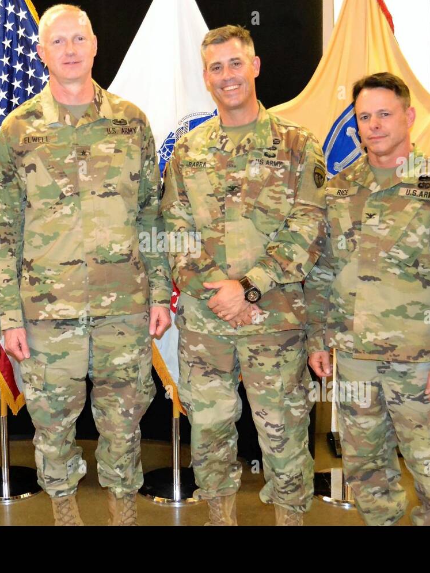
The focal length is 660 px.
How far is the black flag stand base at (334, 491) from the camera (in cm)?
335.9
